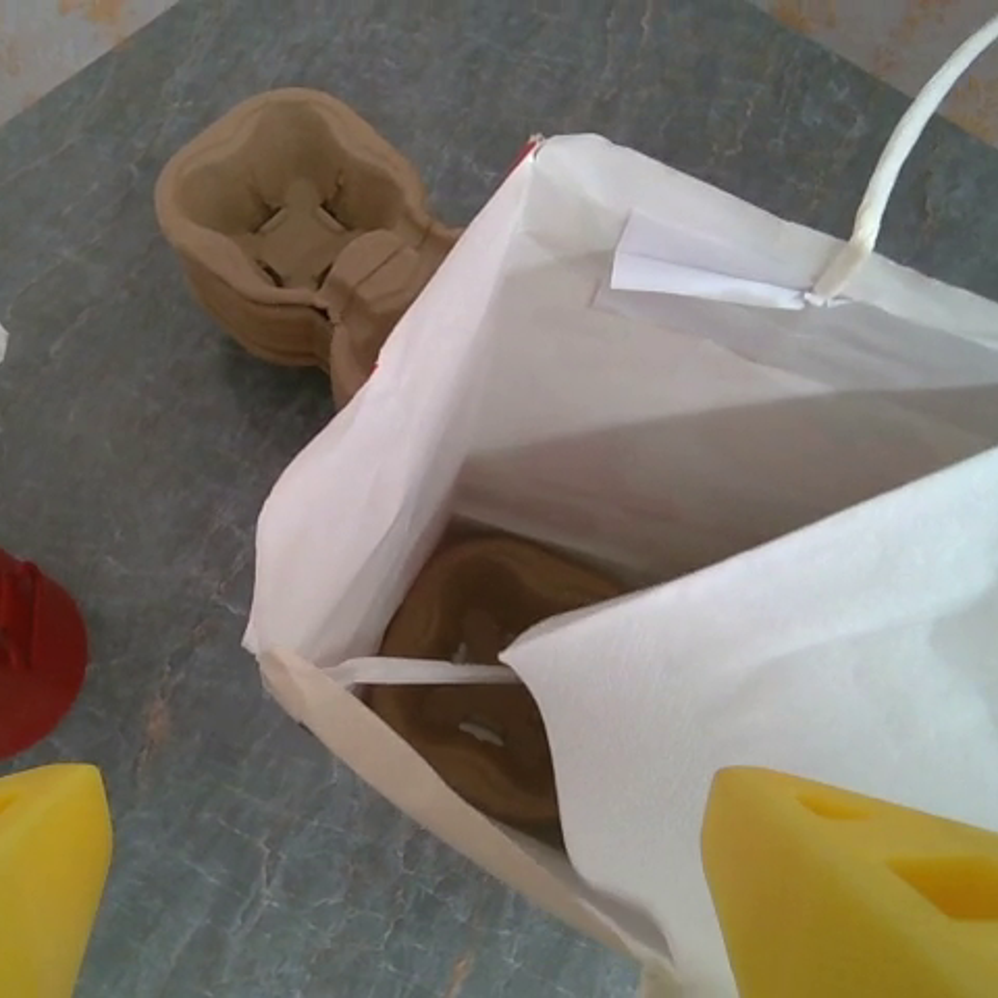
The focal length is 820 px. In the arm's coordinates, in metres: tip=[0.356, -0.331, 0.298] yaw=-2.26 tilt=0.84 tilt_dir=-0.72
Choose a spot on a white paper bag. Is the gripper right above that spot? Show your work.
White paper bag: pixel (803, 435)
Where the gripper would land: (393, 827)
Offset right in the picture ≈ 0.098 m
Offset up in the picture ≈ 0.086 m
Picture right, in the arm's axes = (cos(yaw), sin(yaw)) = (cos(-2.26), sin(-2.26)) = (-0.636, -0.772)
Picture up, in the arm's axes = (-sin(yaw), cos(yaw)) = (0.772, -0.636)
Move = offset right * picture right + offset up * picture up = 0.098 * (-0.636, -0.772) + 0.086 * (0.772, -0.636) = (0.004, -0.130) m
Goal = tip + move = (0.356, -0.331) + (0.004, -0.130) = (0.360, -0.461) m
Distance to move = sqrt(0.004^2 + (-0.130)^2) = 0.130 m
Lined up (within 0.02 m)? 0.130 >= 0.02, so no
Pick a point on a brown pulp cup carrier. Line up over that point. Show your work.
Brown pulp cup carrier: pixel (294, 219)
Where the gripper would land: (393, 827)
Offset right in the picture ≈ -0.049 m
Offset up in the picture ≈ 0.277 m
Picture right, in the arm's axes = (cos(yaw), sin(yaw)) = (cos(-2.26), sin(-2.26)) = (-0.636, -0.772)
Picture up, in the arm's axes = (-sin(yaw), cos(yaw)) = (0.772, -0.636)
Move = offset right * picture right + offset up * picture up = -0.049 * (-0.636, -0.772) + 0.277 * (0.772, -0.636) = (0.245, -0.138) m
Goal = tip + move = (0.356, -0.331) + (0.245, -0.138) = (0.601, -0.469) m
Distance to move = sqrt(0.245^2 + (-0.138)^2) = 0.281 m
Already lined up (within 0.02 m)? 0.281 >= 0.02, so no
